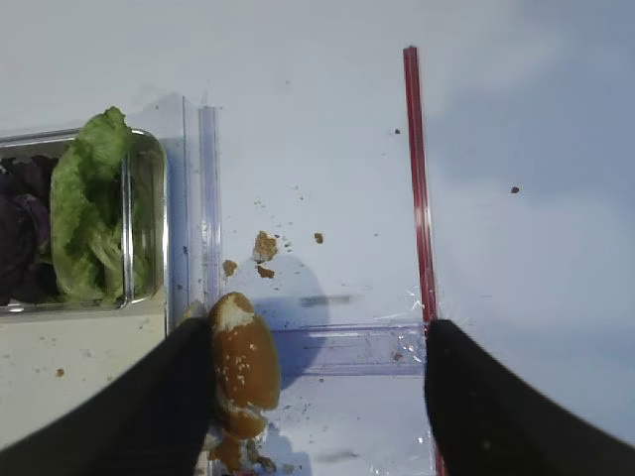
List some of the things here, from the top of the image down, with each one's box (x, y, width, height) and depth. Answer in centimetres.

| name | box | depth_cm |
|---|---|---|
| green lettuce | [51, 107, 82, 194] | 34.4 |
| clear plastic container | [0, 129, 168, 190] | 38.2 |
| purple leafy vegetable | [2, 156, 56, 51] | 38.5 |
| purple leafy vegetable | [0, 161, 27, 35] | 38.1 |
| purple leafy vegetable | [0, 194, 37, 111] | 36.6 |
| purple leafy vegetable | [12, 194, 39, 54] | 36.8 |

